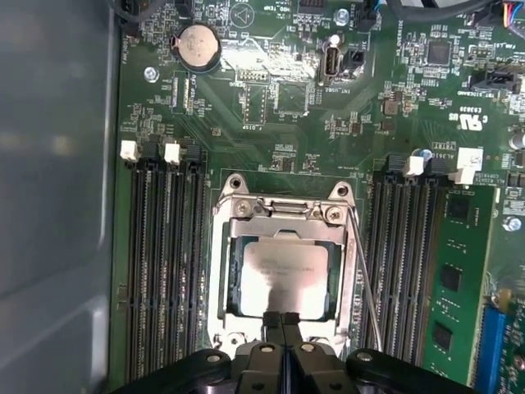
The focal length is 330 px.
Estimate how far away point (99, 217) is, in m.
0.16
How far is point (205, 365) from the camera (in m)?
0.10
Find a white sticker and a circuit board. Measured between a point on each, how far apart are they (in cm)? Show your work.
White sticker: pixel (469, 156), depth: about 17.0 cm
Circuit board: pixel (263, 122), depth: about 16.8 cm
Gap across the image: about 11.0 cm
Depth gap = 17.0 - 16.8 = 0.2 cm
Straight-line distance = sqrt(gap across the image^2 + depth gap^2) = sqrt(11.0^2 + 0.2^2) = 11.0 cm
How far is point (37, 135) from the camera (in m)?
0.11
